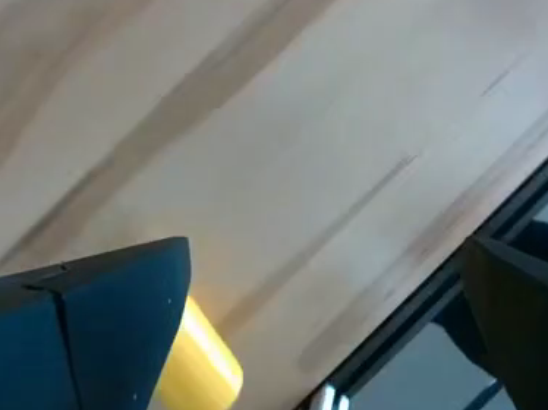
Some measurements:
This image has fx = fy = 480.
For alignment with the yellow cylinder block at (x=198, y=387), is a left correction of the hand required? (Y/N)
Y
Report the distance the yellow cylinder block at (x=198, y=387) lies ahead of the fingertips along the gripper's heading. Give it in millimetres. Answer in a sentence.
The fingertips would come level with the yellow cylinder block at (x=198, y=387) after a forward move of 30 millimetres.
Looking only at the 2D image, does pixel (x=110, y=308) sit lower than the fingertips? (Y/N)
Y.
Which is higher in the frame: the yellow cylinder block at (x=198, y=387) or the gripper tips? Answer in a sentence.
In the frame, the gripper tips appear higher than the yellow cylinder block at (x=198, y=387).
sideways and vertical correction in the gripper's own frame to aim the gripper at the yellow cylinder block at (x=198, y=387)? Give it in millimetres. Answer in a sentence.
In the tool frame, pointing the fingers straight at the yellow cylinder block at (x=198, y=387) calls for a shift of 39 millimetres to the left and 66 millimetres down.
